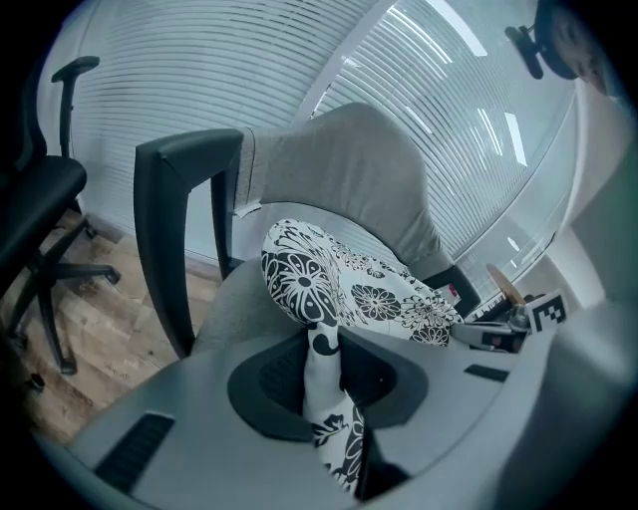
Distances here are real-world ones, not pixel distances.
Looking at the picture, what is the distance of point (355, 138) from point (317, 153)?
0.091 m

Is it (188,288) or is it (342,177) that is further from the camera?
(188,288)

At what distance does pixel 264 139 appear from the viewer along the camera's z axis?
14.6cm

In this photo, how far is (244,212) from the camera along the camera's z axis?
0.199m

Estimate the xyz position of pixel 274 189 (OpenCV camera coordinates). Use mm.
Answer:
(-74, -106, 228)

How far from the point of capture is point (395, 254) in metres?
0.401

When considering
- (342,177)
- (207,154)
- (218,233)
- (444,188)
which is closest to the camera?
(207,154)

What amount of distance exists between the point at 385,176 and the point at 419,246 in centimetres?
19.9

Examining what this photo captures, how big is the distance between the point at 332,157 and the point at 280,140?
0.417ft

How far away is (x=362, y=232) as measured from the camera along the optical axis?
60.2 cm

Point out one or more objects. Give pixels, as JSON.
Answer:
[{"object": "fabric", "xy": [322, 383]}]

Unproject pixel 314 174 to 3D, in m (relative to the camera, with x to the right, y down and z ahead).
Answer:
(-0.011, -0.154, 0.268)

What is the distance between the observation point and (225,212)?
16.6 centimetres

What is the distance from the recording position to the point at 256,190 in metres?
0.195

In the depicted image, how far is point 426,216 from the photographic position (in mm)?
339

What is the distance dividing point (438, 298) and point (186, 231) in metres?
0.813

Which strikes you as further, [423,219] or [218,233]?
[423,219]

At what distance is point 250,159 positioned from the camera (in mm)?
147
